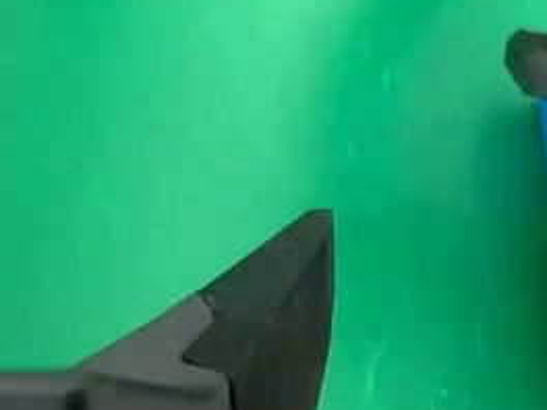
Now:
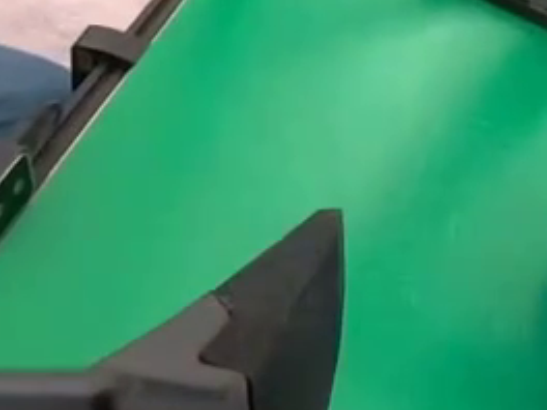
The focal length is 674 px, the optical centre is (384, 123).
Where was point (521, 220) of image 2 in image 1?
[457, 63]
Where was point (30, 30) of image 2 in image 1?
out of view
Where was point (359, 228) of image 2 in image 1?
[286, 84]
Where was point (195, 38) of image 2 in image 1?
out of view
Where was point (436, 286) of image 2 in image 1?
[373, 138]
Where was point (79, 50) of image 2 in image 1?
out of view
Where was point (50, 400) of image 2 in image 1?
on the gripper
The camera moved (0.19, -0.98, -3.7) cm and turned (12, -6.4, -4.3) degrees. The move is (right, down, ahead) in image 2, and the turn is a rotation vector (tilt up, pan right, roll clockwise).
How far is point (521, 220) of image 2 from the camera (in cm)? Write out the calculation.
Match in image 1: (457, 63)
Lens distortion: small
Corrected for the turn = (457, 63) rotated by (-12, 6.4, 4.3) degrees = (534, 214)
Disparity in x = 534 - 521 = 13 px
Pixels from centre = 534 - 384 = 150 px
Depth = (focal length × move right - pixels from centre × move ahead) / disparity = (674 × 0.19 - 150 × (-3.7)) / 13 = (128.06 - (-555)) / 13 = 683.06 / 13 = 52.5 cm
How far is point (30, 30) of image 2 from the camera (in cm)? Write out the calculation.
Match in image 1: out of view, so can't triangulate
Estimated depth ≈ 155.3 cm
